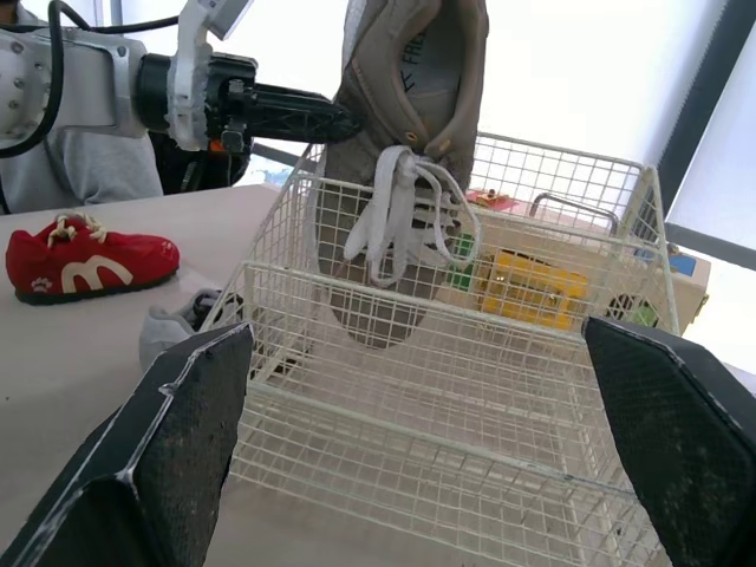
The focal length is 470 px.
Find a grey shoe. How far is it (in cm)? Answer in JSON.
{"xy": [414, 52], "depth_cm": 26.8}
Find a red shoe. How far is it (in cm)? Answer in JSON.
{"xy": [77, 260], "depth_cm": 44.9}
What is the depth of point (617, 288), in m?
0.425
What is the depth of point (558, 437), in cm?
36.4
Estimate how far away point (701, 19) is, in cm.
67.7
